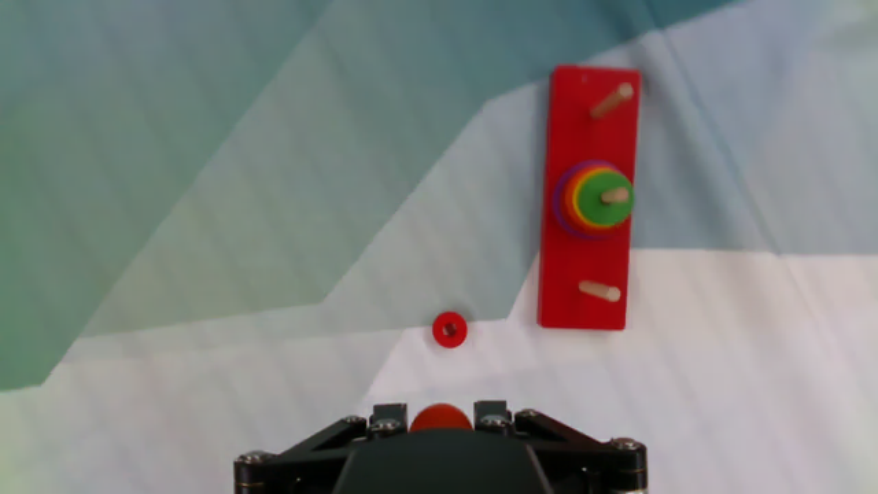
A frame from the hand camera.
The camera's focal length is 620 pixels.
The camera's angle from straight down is 3 degrees.
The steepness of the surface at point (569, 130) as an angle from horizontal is 2 degrees.
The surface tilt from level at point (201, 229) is 0 degrees.
